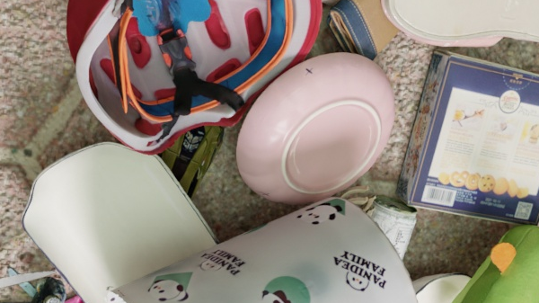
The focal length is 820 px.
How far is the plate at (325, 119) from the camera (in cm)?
88.6
